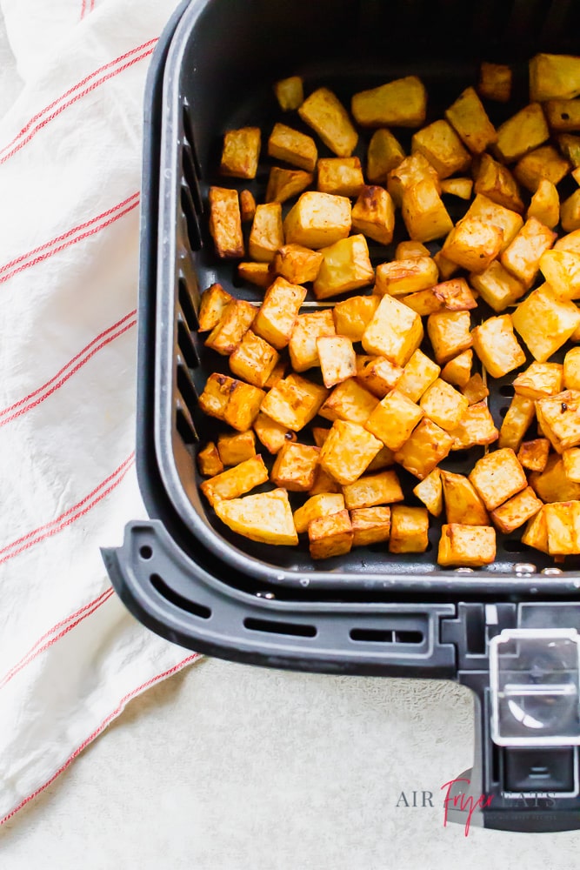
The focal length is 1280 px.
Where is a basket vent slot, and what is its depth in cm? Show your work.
Pixel: (280, 627)
Edge pixels: (243, 623), (316, 632)
Size in pixels = √((316 - 243)² + (632 - 623)²) = 74 px
Real size ≈ 2.6 cm
Depth = focal length × real size / size in pixels = 1280 × 2.6 / 74 = 45.0 cm
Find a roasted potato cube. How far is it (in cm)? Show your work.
Pixel: (261, 518)
Edge pixels: (216, 506), (293, 525)
Size in pixels = √((293 - 216)² + (525 - 506)²) = 79 px
Real size ≈ 3.2 cm
Depth = focal length × real size / size in pixels = 1280 × 3.2 / 79 = 51.8 cm
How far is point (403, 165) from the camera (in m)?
0.555
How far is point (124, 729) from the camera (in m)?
0.614
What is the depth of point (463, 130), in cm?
56.6
